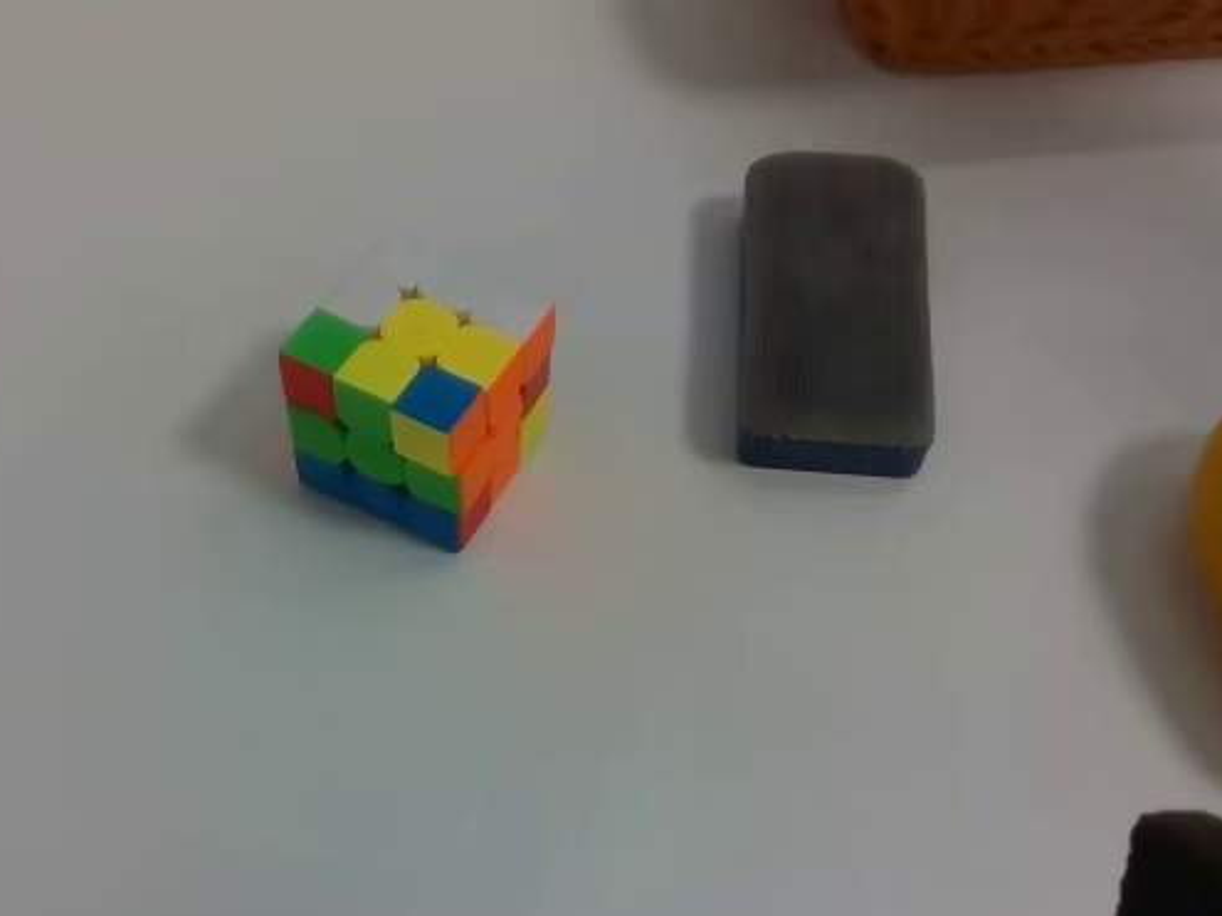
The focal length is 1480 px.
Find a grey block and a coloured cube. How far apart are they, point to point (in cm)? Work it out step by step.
Grey block: pixel (833, 307), depth ≈ 34.6 cm
Coloured cube: pixel (418, 420), depth ≈ 29.5 cm
Difference in the image plane ≈ 10.1 cm
Depth difference = 34.6 − 29.5 = 5.1 cm
Total distance = √(difference in the image plane² + depth difference²) = √(10.1² + 5.1²) = 11.3 cm
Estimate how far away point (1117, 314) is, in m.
0.356
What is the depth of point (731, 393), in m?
0.347
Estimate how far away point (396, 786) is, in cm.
29.3
